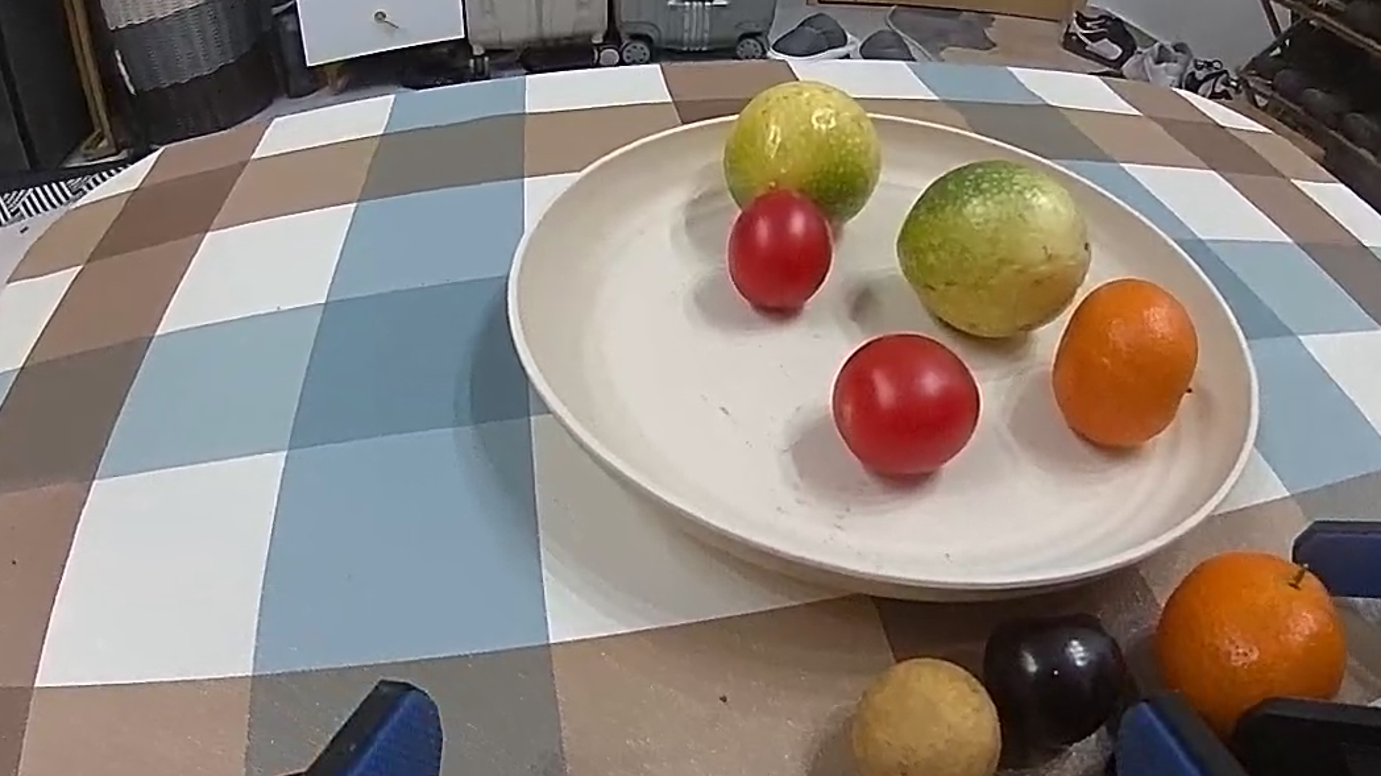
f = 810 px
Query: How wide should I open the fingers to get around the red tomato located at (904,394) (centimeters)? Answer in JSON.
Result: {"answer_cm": 3.4}
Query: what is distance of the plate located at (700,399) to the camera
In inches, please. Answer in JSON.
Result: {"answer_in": 8.7}
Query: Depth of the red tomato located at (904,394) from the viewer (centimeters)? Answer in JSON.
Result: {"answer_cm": 18.7}
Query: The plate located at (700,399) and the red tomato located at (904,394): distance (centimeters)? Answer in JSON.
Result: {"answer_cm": 6.1}
